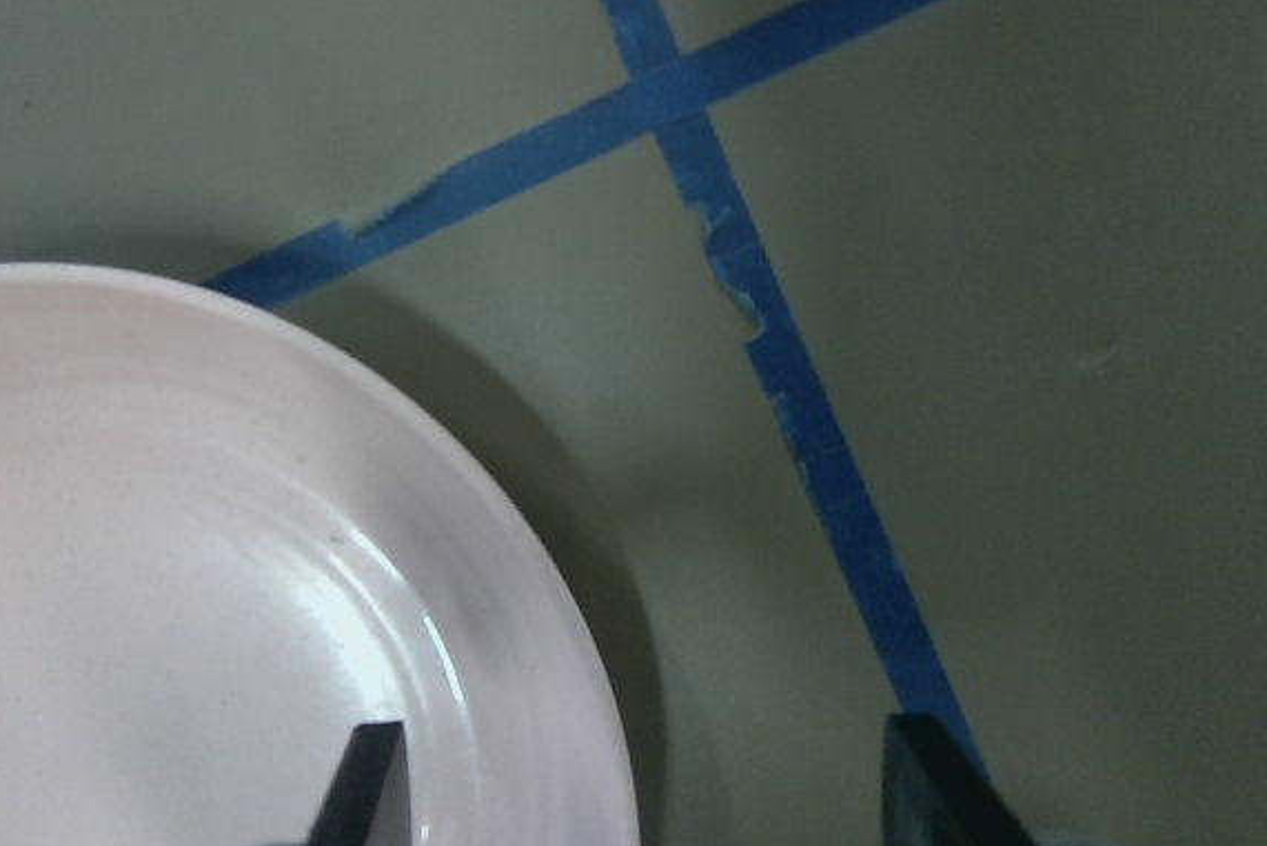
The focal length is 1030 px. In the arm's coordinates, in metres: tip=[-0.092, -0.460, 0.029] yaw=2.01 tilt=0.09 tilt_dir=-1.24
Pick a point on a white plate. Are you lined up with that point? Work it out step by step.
White plate: at (165, 545)
Spot straight below the gripper: (645, 684)
Gap right in the picture ≈ -0.091 m
Gap up in the picture ≈ 0.026 m
Picture right, in the arm's axes = (cos(yaw), sin(yaw)) = (cos(2.01), sin(2.01)) = (-0.425, 0.905)
Picture up, in the arm's axes = (-sin(yaw), cos(yaw)) = (-0.905, -0.425)
Move = gap right · picture right + gap up · picture up = -0.091 · (-0.425, 0.905) + 0.026 · (-0.905, -0.425) = (0.015, -0.093) m
New position = tip + move = (-0.092, -0.460) + (0.015, -0.093) = (-0.077, -0.553) m
Length of the move = √(0.015² + (-0.093)²) = 0.094 m
Lined up (within 0.02 m)? 0.094 ≥ 0.02, so no
